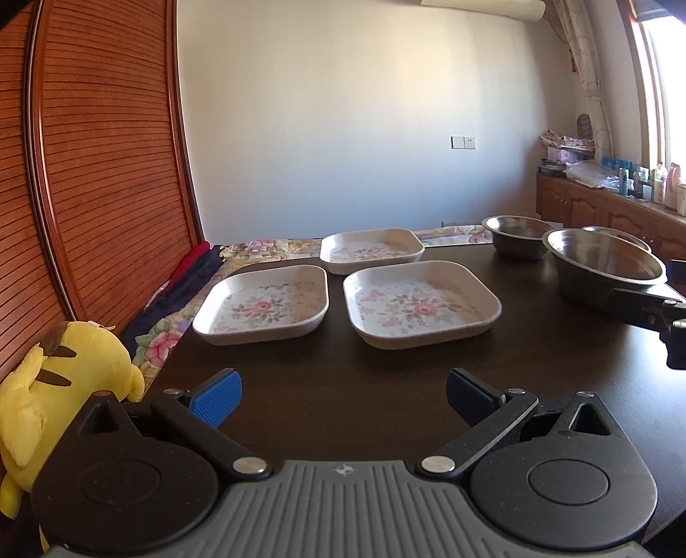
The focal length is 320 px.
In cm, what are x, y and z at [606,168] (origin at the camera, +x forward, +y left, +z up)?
(133.1, -158.5, 79.2)

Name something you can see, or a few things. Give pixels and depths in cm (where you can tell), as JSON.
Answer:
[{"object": "white wall", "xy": [365, 129], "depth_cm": 186.9}, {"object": "dark counter", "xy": [343, 386], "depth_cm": 24.7}, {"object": "yellow plush toy", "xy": [64, 386]}, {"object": "floral cloth", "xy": [266, 248], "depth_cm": 140.6}]

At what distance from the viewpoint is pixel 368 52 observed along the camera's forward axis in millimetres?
1622

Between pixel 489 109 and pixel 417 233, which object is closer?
pixel 417 233

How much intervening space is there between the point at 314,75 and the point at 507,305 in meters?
2.046

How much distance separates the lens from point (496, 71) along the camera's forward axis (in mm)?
1605

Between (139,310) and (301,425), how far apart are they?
2.882 feet

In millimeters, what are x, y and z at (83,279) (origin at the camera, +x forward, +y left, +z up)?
(608, 668, 48)

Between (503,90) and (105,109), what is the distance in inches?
89.18

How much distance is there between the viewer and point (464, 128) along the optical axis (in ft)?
5.985

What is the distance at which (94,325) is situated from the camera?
0.509 meters

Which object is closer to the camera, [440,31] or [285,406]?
[285,406]

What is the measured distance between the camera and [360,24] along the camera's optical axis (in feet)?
5.001

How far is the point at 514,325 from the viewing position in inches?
11.37

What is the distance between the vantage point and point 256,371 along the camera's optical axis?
10.70 inches

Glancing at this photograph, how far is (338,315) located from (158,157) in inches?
40.80

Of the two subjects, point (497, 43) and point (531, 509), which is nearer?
point (531, 509)

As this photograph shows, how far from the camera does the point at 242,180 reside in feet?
6.667
